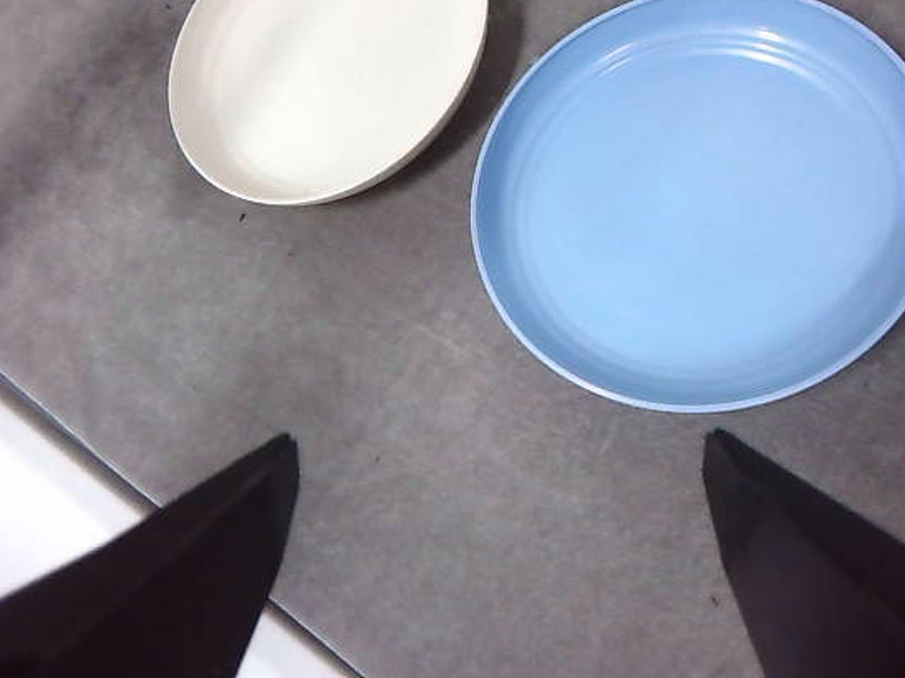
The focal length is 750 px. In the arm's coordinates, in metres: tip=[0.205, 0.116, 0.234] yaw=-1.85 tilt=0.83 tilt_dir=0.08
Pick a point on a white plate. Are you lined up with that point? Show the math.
White plate: pixel (327, 52)
Going straight down, the gripper lands at: (683, 537)
Gap right in the image ≈ -0.181 m
Gap up in the image ≈ 0.271 m
Image right, in the arm's axes = (cos(yaw), sin(yaw)) = (cos(-1.85), sin(-1.85)) = (-0.276, -0.961)
Image up, in the arm's axes = (-sin(yaw), cos(yaw)) = (0.961, -0.276)
Move = gap right × image right + gap up × image up = -0.181 × (-0.276, -0.961) + 0.271 × (0.961, -0.276) = (0.310, 0.099) m
New position = tip + move = (0.205, 0.116) + (0.310, 0.099) = (0.515, 0.215) m
Length of the move = √(0.310² + 0.099²) = 0.325 m
Lined up (within 0.02 m)? 0.325 ≥ 0.02, so no
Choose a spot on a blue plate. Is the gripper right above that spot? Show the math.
Blue plate: pixel (710, 188)
Going straight down, the gripper lands at: (683, 537)
Gap right in the image ≈ 0.025 m
Gap up in the image ≈ 0.152 m
Image right, in the arm's axes = (cos(yaw), sin(yaw)) = (cos(-1.85), sin(-1.85)) = (-0.276, -0.961)
Image up, in the arm's axes = (-sin(yaw), cos(yaw)) = (0.961, -0.276)
Move = gap right × image right + gap up × image up = 0.025 × (-0.276, -0.961) + 0.152 × (0.961, -0.276) = (0.139, -0.066) m
New position = tip + move = (0.205, 0.116) + (0.139, -0.066) = (0.344, 0.050) m
Length of the move = √(0.139² + (-0.066)²) = 0.154 m
Lined up (within 0.02 m)? 0.154 ≥ 0.02, so no
